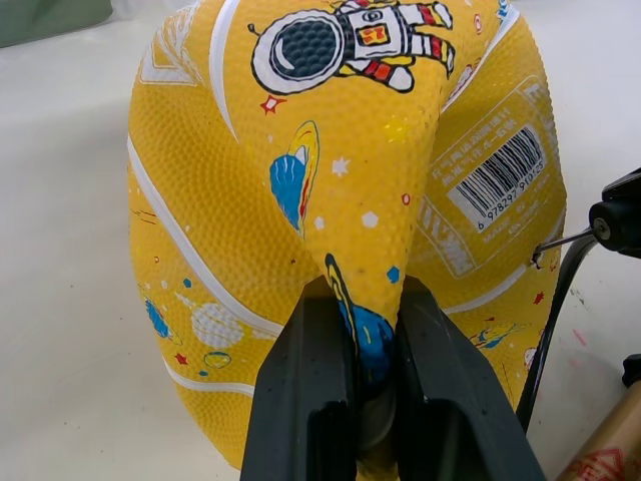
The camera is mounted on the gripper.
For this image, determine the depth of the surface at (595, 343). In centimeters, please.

23.4 cm.

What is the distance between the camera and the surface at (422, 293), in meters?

0.075 m.

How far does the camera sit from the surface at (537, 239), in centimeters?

12.2 cm.

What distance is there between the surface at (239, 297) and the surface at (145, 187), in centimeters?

4.3 cm.

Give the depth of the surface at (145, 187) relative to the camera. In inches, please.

4.5 in.

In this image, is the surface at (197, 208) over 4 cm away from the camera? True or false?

True.

